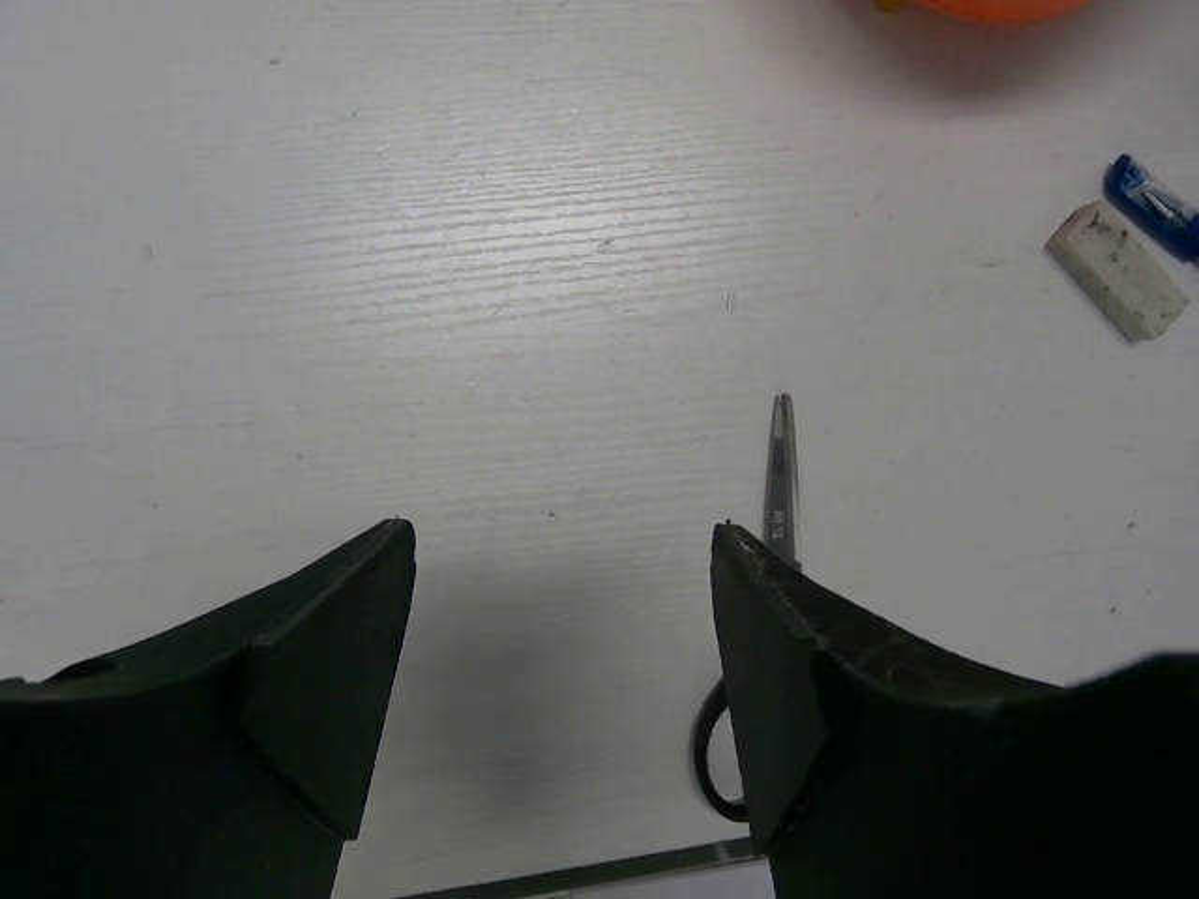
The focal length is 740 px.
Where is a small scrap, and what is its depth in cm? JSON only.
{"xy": [1096, 248], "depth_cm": 26.8}
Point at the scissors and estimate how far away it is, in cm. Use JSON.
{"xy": [780, 514], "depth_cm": 27.1}
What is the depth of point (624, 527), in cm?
26.5
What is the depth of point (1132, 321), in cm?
27.5
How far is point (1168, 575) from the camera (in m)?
0.294
